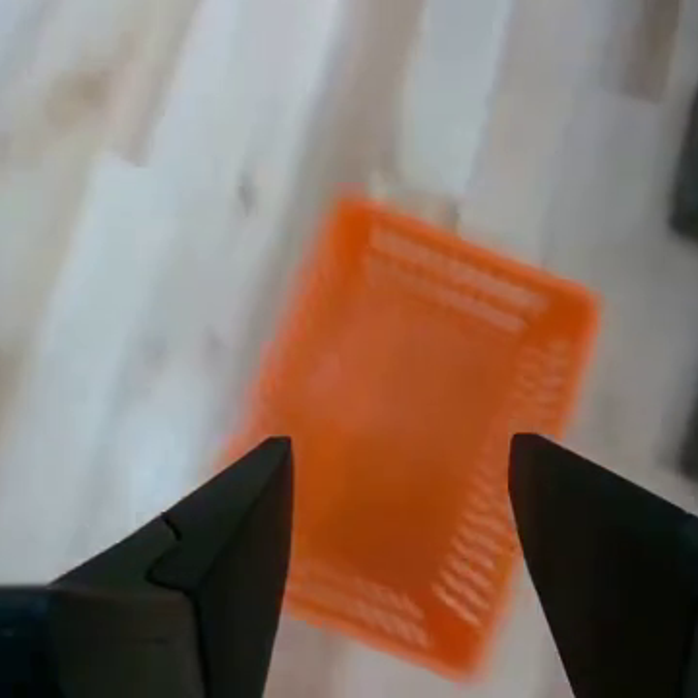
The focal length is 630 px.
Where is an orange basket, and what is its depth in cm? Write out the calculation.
Location: (429, 349)
Edge pixels: (329, 624), (476, 249)
Apparent span = sqrt((476 - 329)**2 + (624 - 249)**2) = 403 px
True span ~ 18.1 cm
Distance = focal length * true span / apparent span = 630 * 18.1 / 403 = 28.3 cm
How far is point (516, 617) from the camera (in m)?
0.276
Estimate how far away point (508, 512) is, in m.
0.282
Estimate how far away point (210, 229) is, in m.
0.296
